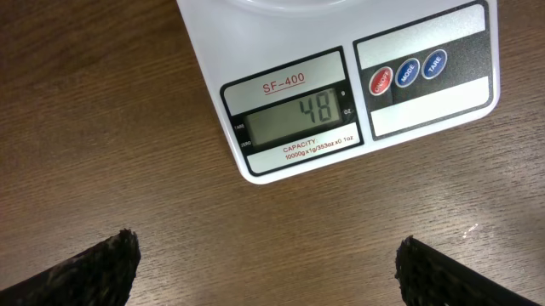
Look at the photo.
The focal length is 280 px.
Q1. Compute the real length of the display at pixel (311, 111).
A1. around 5.1 centimetres

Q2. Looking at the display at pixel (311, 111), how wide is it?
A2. around 1.8 centimetres

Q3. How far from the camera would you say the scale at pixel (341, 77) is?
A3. around 14.8 centimetres

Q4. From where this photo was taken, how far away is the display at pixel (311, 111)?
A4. around 15.3 centimetres

